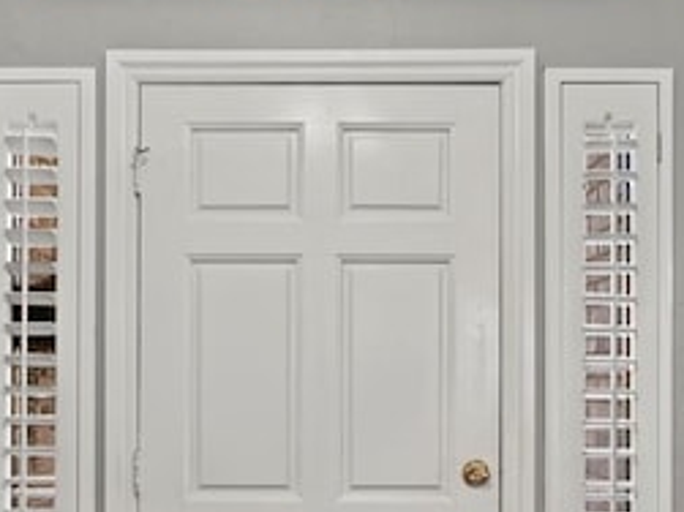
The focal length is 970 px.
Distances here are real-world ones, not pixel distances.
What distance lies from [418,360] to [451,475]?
11.4 inches

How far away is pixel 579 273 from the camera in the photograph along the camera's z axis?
232 centimetres

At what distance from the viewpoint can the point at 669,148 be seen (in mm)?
2343

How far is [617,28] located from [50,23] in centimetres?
137

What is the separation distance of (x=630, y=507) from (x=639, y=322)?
1.44 ft

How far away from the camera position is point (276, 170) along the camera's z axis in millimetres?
2385

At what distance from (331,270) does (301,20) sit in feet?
2.01

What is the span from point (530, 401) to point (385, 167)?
0.66 metres

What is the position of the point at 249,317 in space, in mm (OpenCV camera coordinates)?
(-225, 152, 2340)

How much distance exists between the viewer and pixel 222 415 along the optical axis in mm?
2315

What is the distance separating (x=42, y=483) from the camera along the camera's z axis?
2.24 metres

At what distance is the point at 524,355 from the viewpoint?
2.30 metres

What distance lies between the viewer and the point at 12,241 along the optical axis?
231cm

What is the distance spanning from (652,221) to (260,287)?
943 mm

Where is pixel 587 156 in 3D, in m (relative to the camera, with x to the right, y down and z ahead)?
(0.58, -0.23, 2.36)

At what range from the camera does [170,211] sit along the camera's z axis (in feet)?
7.77

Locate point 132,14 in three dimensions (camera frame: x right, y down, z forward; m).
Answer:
(-0.51, -0.58, 2.43)

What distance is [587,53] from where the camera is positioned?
2414 mm
